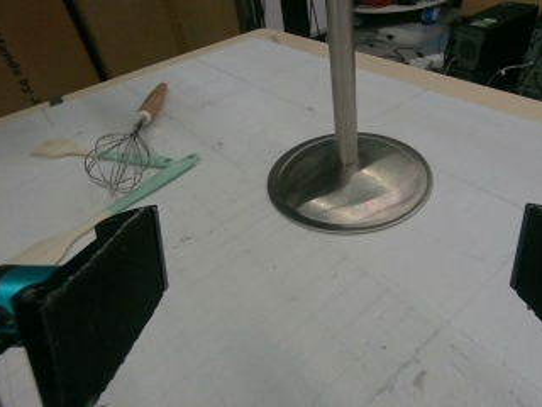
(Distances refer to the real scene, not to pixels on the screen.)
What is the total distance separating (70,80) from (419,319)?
198.0 centimetres

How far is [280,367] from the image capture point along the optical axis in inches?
8.27

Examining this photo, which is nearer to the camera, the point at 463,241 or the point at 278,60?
the point at 463,241

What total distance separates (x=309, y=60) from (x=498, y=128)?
0.311 meters

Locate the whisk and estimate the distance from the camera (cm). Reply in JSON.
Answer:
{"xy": [121, 156], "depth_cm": 42.1}

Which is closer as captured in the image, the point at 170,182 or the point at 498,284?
the point at 498,284

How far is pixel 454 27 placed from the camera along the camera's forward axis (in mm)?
1462

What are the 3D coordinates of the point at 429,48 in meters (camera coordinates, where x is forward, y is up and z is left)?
(2.183, 0.953, -0.973)

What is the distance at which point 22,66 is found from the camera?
5.437 ft

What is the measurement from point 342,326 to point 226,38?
2004 millimetres

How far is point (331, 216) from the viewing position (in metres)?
0.291

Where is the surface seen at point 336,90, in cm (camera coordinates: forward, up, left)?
(27.8, 8.6, -5.0)

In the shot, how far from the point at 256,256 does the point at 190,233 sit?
0.217 ft

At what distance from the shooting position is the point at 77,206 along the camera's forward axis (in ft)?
1.204

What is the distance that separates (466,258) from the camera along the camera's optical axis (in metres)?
0.242

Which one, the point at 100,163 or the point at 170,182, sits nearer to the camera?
the point at 170,182

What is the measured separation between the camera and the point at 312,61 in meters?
0.562

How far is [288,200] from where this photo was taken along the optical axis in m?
0.314
